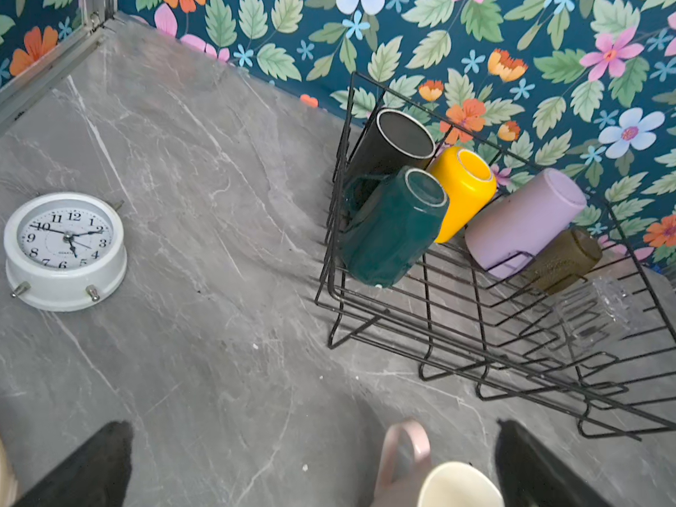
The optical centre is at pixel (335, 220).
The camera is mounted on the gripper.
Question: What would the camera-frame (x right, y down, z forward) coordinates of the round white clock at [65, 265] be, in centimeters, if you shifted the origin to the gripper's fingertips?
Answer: -19.3, -2.4, 19.8

